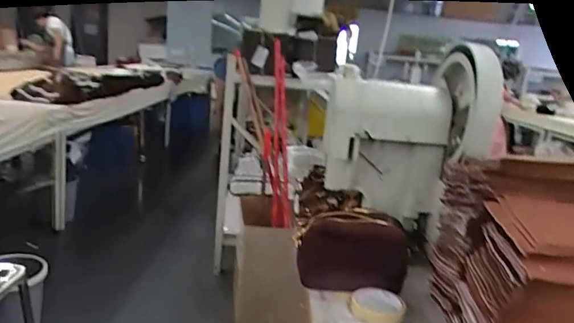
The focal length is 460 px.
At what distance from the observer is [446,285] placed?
75.6cm

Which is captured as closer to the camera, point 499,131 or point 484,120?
point 484,120

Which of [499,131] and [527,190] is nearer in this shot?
[527,190]

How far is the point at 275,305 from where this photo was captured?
1.99 meters

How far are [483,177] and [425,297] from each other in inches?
10.36

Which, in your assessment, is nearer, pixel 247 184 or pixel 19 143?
pixel 19 143

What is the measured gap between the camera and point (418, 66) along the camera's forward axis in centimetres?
198.5

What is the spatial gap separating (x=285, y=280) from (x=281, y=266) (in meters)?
0.09

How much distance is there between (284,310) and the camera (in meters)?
1.99

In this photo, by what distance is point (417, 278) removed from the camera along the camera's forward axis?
2.965ft

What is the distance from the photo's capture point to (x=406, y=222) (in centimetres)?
98.3

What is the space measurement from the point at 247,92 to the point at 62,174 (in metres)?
1.11

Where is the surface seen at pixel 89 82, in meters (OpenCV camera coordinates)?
(-1.030, -0.414, 2.379)

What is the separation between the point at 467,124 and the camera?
858 millimetres

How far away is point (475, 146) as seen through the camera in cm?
87.8

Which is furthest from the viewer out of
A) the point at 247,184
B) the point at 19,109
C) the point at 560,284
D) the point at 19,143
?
the point at 247,184

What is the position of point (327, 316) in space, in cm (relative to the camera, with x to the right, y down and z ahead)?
(6.4, 24.9, 73.3)

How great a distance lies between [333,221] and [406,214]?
0.28 meters

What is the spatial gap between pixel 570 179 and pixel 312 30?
1.74 meters

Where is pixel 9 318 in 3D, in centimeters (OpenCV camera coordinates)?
(-86.1, 48.8, 141.7)

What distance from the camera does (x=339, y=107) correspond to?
2.928 feet

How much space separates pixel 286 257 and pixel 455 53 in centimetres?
113.2

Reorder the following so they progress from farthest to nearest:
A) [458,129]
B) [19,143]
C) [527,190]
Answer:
1. [19,143]
2. [458,129]
3. [527,190]
